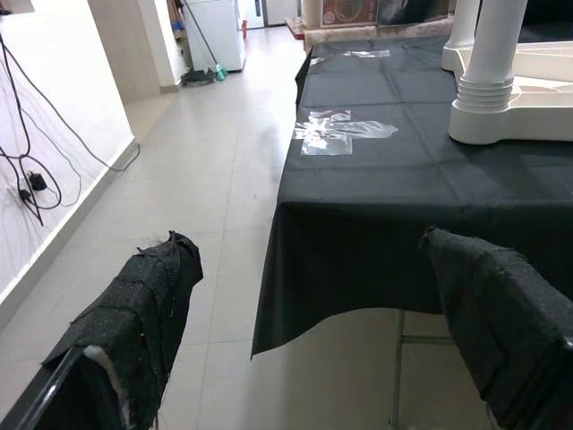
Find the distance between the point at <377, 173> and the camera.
From the look of it, the point at <377, 173> is 34.6 centimeters from the camera.

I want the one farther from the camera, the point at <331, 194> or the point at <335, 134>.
Between the point at <331, 194> and the point at <335, 134>, the more distant from the lens is the point at <335, 134>.

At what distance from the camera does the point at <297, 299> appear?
From where the picture was taken, the point at <297, 299> is about 32.1 centimeters away.

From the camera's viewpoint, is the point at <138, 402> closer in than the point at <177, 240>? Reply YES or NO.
YES.

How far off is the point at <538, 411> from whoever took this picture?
The estimated depth of the point at <538, 411> from the camera is 6.4 centimeters.

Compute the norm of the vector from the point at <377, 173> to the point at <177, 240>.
The point at <177, 240> lies at a distance from the point at <377, 173> of about 28.0 centimeters.

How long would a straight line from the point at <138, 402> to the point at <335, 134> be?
The direct distance between the point at <138, 402> and the point at <335, 134> works out to 39.3 centimeters.

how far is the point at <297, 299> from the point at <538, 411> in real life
Going straight from the point at <538, 411> to the point at <297, 299> covers 26.3 centimeters.

